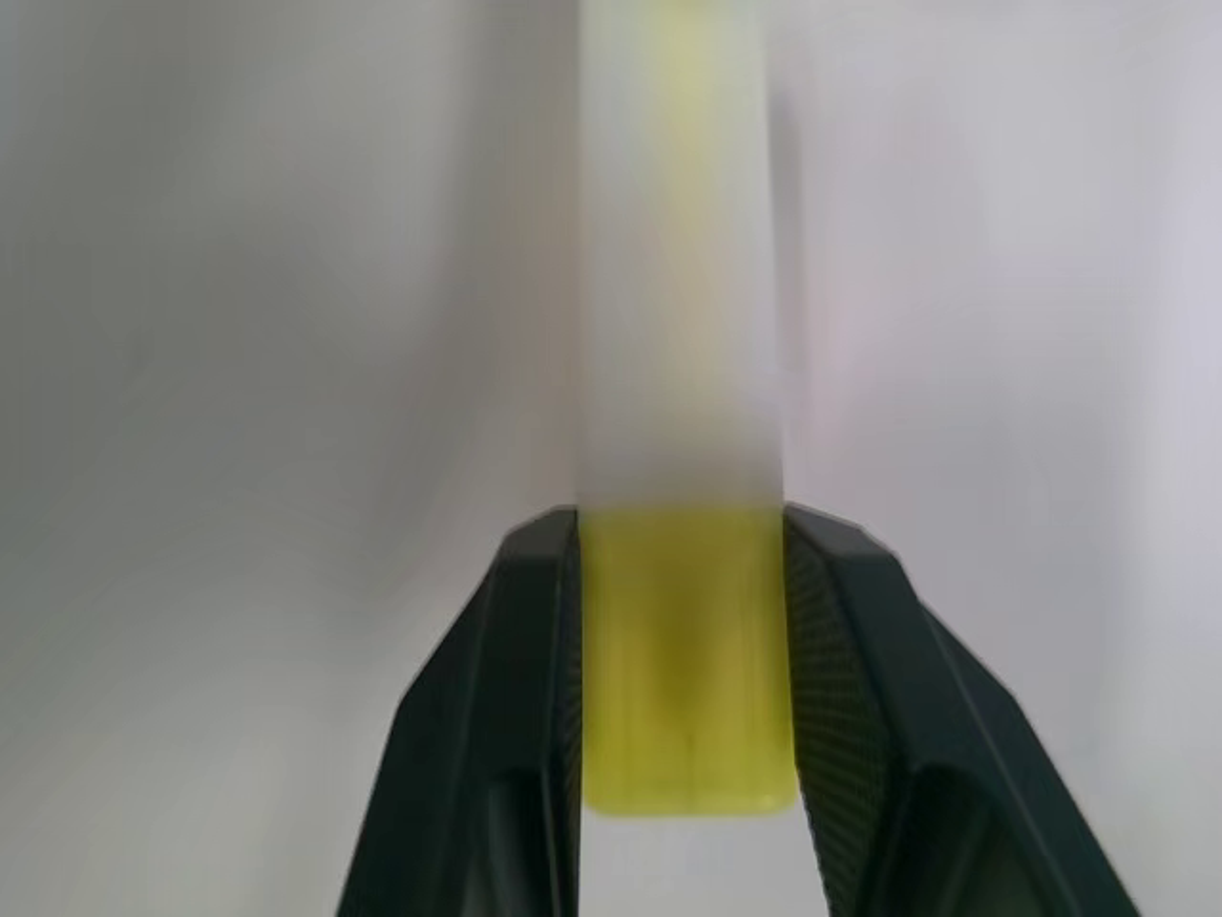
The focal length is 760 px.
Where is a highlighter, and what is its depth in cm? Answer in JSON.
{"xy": [678, 383], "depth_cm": 8.8}
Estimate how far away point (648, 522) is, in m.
0.086
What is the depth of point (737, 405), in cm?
8.8
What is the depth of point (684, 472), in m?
0.087
